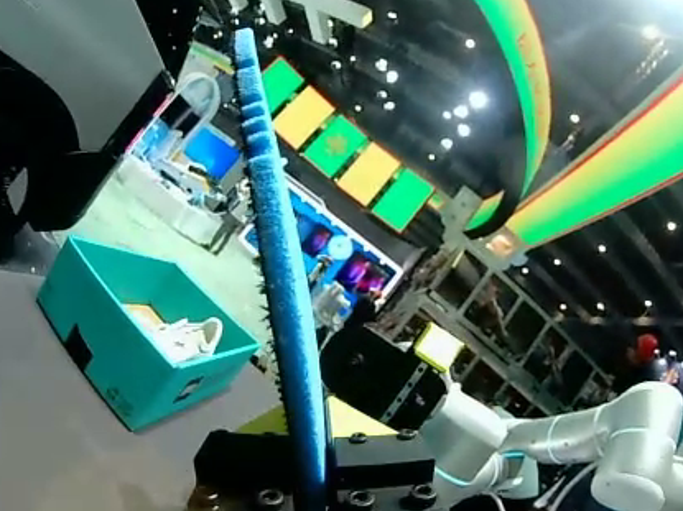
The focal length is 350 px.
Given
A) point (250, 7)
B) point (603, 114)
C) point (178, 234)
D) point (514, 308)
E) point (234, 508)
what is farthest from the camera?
point (250, 7)

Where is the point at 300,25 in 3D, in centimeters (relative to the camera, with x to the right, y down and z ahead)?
(-81.6, -481.6, 608.6)

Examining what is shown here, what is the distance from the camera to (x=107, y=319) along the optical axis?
1.344 feet

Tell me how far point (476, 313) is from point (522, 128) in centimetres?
368.9

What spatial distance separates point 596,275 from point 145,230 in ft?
24.825

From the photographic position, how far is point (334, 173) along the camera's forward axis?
23.527 ft

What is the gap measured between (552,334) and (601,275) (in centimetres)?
448.2

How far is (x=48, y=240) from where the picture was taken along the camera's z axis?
6.048 ft

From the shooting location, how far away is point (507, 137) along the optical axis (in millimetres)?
4931

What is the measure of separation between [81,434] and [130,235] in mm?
3734

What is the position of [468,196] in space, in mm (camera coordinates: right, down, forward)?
(2599, -1234, 6776)

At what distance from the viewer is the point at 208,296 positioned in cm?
77.3

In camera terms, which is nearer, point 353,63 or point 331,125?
point 353,63

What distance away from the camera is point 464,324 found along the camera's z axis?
236.0cm

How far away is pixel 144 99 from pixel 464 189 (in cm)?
639.5

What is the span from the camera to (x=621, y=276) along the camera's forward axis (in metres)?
4.846

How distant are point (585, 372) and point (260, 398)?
2.592m

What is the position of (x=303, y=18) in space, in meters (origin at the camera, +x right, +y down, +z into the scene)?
(-0.730, -4.842, 5.886)

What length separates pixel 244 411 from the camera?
2.298 feet

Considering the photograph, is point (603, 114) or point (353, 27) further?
point (353, 27)

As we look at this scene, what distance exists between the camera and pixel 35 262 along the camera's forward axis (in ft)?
5.002

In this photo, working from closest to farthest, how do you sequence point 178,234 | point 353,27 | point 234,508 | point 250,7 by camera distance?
point 234,508, point 178,234, point 353,27, point 250,7

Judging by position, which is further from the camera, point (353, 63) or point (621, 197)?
point (353, 63)
